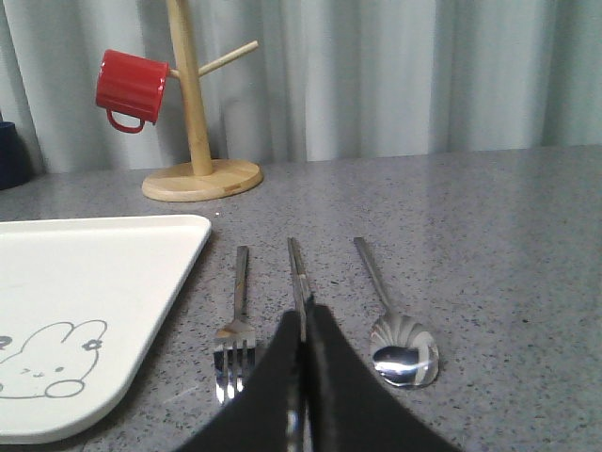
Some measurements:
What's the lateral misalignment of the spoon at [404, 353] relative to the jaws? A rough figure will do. It comes to 54 millimetres to the right.
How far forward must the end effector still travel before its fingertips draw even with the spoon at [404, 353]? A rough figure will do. Around 111 millimetres to go.
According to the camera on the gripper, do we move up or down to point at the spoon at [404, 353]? Move down in the image.
